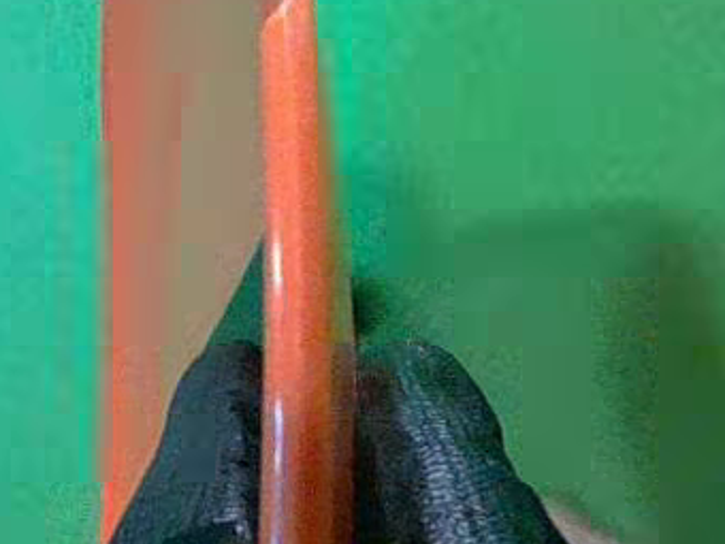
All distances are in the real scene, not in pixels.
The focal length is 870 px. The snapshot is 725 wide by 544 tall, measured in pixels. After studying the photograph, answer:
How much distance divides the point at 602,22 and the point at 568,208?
83mm

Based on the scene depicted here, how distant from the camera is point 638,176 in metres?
0.35

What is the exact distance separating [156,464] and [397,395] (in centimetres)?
2.1

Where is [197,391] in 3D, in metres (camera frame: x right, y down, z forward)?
(-0.015, 0.011, 0.075)

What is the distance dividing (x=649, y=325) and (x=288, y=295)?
33.8cm

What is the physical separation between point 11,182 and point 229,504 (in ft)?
1.57

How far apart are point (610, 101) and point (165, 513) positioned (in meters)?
0.31

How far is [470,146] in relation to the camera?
418 millimetres

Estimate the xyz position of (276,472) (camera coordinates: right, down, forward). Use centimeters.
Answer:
(-0.6, 1.4, 6.2)

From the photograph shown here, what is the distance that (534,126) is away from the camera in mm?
382

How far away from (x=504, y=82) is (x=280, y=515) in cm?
34.4

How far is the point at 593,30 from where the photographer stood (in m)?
0.34

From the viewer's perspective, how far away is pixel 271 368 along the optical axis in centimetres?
6.4

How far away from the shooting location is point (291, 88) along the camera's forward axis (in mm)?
66

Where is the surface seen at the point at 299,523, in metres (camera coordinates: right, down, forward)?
(-0.004, 0.018, 0.061)

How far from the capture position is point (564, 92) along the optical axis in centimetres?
36.2

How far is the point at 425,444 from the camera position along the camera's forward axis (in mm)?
71

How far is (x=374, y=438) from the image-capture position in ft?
0.24
